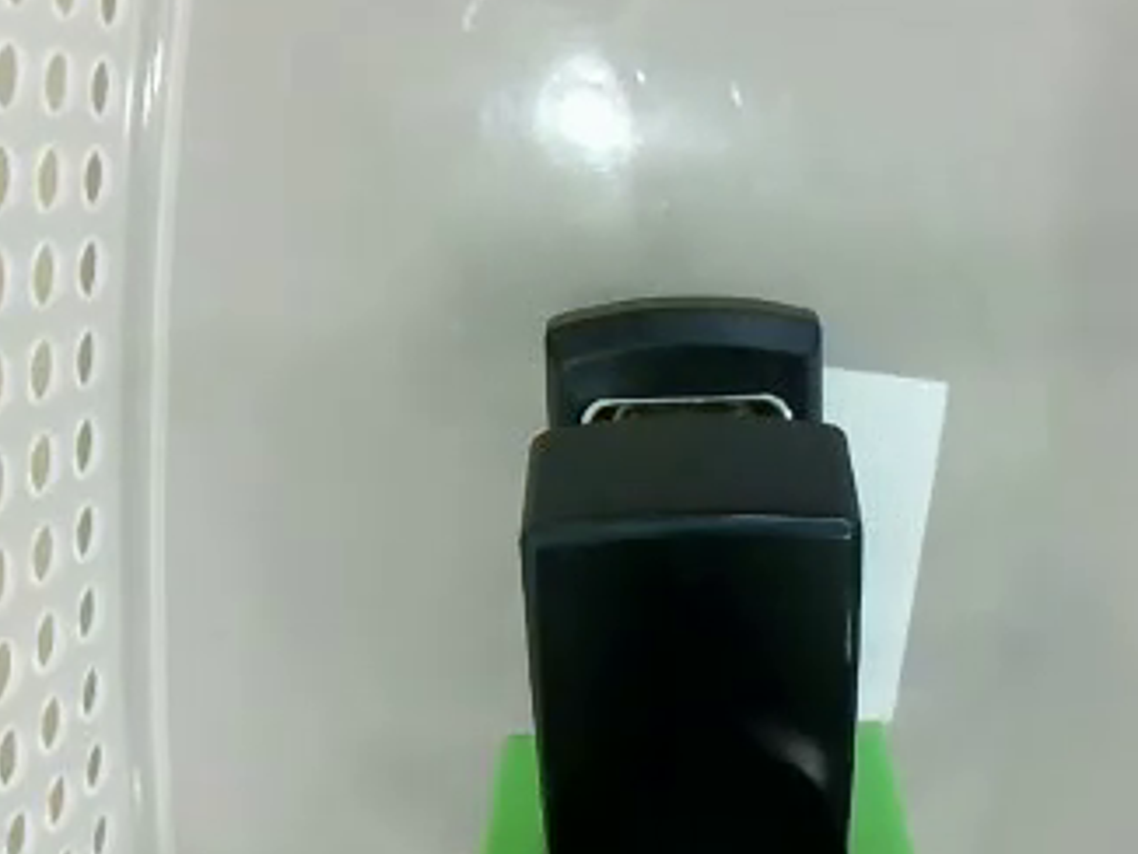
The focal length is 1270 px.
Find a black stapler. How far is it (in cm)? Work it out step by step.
Location: (684, 747)
Edge pixels: (537, 761), (852, 761)
Size in pixels = 852 - 537 = 315 px
Physical size: about 2.7 cm
Depth = focal length * physical size / size in pixels = 1270 * 2.7 / 315 = 10.9 cm
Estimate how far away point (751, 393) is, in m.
0.15
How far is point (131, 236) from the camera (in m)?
0.16
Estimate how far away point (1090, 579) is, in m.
0.18
